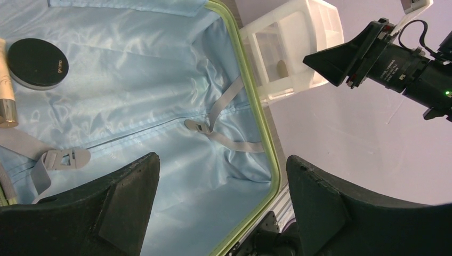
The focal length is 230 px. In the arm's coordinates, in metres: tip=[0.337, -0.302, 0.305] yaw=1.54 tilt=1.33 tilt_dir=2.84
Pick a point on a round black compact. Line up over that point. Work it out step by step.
Round black compact: at (38, 65)
Going straight down, the gripper lands at: (86, 184)
Gap right in the picture ≈ -0.087 m
Gap up in the picture ≈ 0.143 m
Picture right, in the arm's axes = (cos(yaw), sin(yaw)) = (cos(1.54), sin(1.54)) = (0.031, 1.000)
Picture up, in the arm's axes = (-sin(yaw), cos(yaw)) = (-1.000, 0.031)
Move = gap right × picture right + gap up × picture up = -0.087 × (0.031, 1.000) + 0.143 × (-1.000, 0.031) = (-0.146, -0.083) m
Target = tip + move = (0.337, -0.302) + (-0.146, -0.083) = (0.191, -0.385) m
Distance to move = √((-0.146)² + (-0.083)²) = 0.168 m
Lined up before the move (within 0.02 m)? 0.168 ≥ 0.02, so no
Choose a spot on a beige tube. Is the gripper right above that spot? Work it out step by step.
Beige tube: at (11, 120)
Going straight down, the gripper lands at: (86, 184)
Gap right in the picture ≈ -0.096 m
Gap up in the picture ≈ 0.062 m
Picture right, in the arm's axes = (cos(yaw), sin(yaw)) = (cos(1.54), sin(1.54)) = (0.031, 1.000)
Picture up, in the arm's axes = (-sin(yaw), cos(yaw)) = (-1.000, 0.031)
Move = gap right × picture right + gap up × picture up = -0.096 × (0.031, 1.000) + 0.062 × (-1.000, 0.031) = (-0.065, -0.094) m
Target = tip + move = (0.337, -0.302) + (-0.065, -0.094) = (0.272, -0.396) m
Distance to move = √((-0.065)² + (-0.094)²) = 0.114 m
Lined up (within 0.02 m)? 0.114 ≥ 0.02, so no
